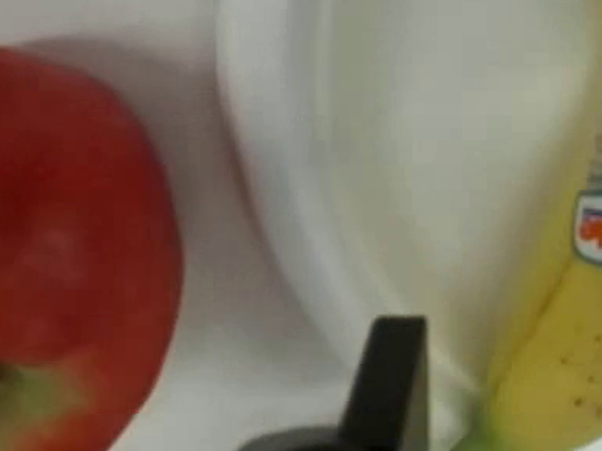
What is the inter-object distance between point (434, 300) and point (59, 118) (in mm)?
84

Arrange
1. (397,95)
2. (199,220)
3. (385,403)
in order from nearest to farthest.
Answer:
(385,403)
(397,95)
(199,220)

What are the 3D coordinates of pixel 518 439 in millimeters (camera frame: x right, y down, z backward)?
(42, 42, -219)

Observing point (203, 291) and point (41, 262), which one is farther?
point (203, 291)

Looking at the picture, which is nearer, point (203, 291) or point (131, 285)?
point (131, 285)

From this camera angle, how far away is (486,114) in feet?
0.69

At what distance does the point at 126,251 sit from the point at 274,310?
6.6 cm

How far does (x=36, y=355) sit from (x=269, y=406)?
0.09 metres

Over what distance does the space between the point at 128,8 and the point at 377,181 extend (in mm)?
53

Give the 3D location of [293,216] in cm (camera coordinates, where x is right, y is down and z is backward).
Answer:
(-0.1, -0.1, -21.1)

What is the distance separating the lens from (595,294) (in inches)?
7.87

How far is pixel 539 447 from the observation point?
0.22 metres

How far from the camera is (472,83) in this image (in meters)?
0.21

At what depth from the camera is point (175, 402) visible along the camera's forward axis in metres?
0.26

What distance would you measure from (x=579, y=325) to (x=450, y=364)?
0.123 ft

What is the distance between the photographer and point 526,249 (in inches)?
8.85

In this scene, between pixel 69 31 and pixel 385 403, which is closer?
pixel 385 403

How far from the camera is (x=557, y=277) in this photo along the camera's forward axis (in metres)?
0.20

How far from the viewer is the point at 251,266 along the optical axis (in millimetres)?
240

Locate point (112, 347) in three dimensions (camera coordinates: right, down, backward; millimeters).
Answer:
(-28, 19, -183)

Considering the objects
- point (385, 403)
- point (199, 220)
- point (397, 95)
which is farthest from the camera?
point (199, 220)

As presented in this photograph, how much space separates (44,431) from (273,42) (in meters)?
0.07

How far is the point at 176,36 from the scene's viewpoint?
213mm
